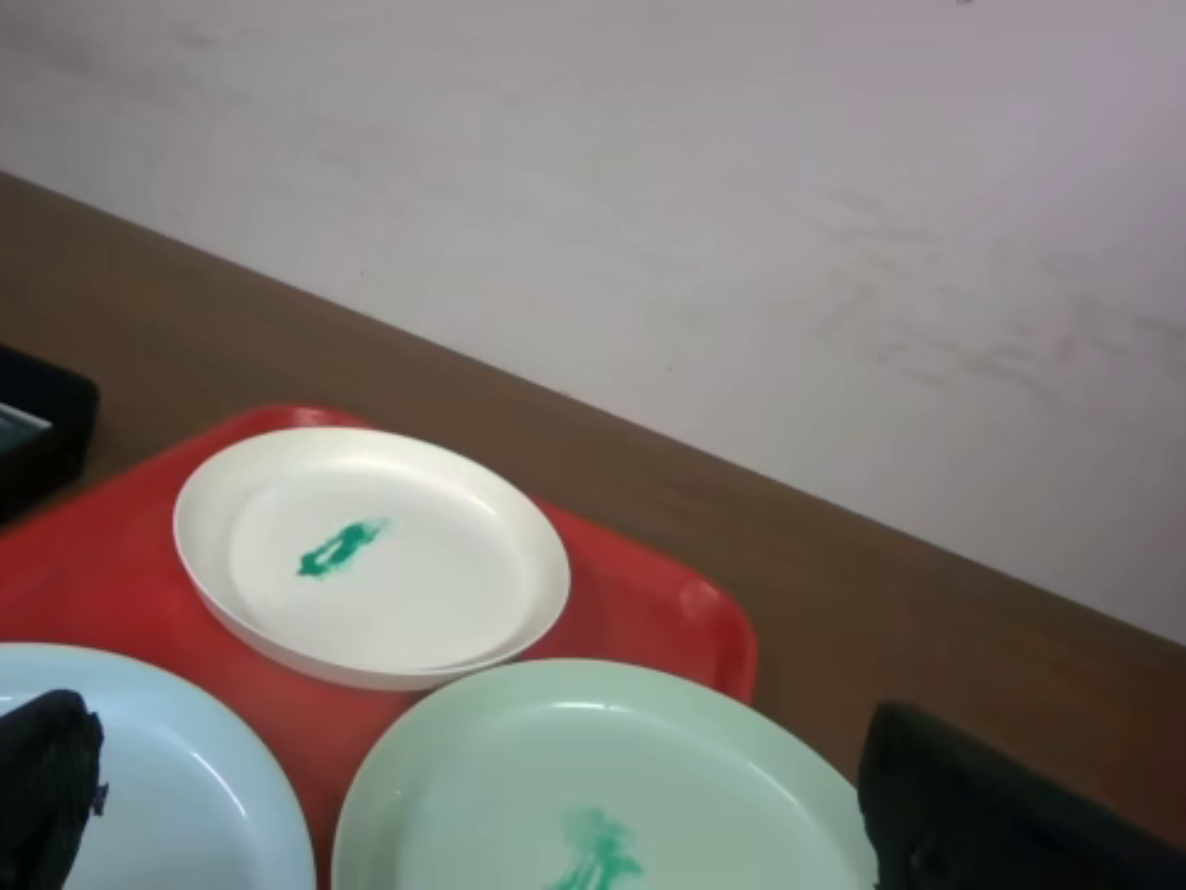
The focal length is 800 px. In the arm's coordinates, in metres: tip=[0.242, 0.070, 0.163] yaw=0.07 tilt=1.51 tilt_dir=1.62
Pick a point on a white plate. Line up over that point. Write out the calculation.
White plate: pixel (371, 552)
Spot straight below the gripper: below the image
Error right in the image: about -0.011 m
Error up in the image: about 0.260 m
Image right, in the arm's axes = (cos(yaw), sin(yaw)) = (cos(0.07), sin(0.07)) = (0.998, 0.070)
Image up, in the arm's axes = (-sin(yaw), cos(yaw)) = (-0.070, 0.998)
Move = error right * image right + error up * image up = -0.011 * (0.998, 0.070) + 0.260 * (-0.070, 0.998) = (-0.029, 0.259) m
New position = tip + move = (0.242, 0.070) + (-0.029, 0.259) = (0.213, 0.329) m
Distance to move = sqrt((-0.029)^2 + 0.259^2) = 0.261 m
Lined up already (within 0.02 m)? 0.261 >= 0.02, so no
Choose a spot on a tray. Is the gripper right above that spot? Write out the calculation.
Tray: pixel (656, 606)
Spot straight below the gripper: below the image
Error right in the image: about 0.141 m
Error up in the image: about 0.267 m
Image right, in the arm's axes = (cos(yaw), sin(yaw)) = (cos(0.07), sin(0.07)) = (0.998, 0.070)
Image up, in the arm's axes = (-sin(yaw), cos(yaw)) = (-0.070, 0.998)
Move = error right * image right + error up * image up = 0.141 * (0.998, 0.070) + 0.267 * (-0.070, 0.998) = (0.122, 0.276) m
New position = tip + move = (0.242, 0.070) + (0.122, 0.276) = (0.364, 0.346) m
Distance to move = sqrt(0.122^2 + 0.276^2) = 0.302 m
Lined up (within 0.02 m)? 0.302 >= 0.02, so no
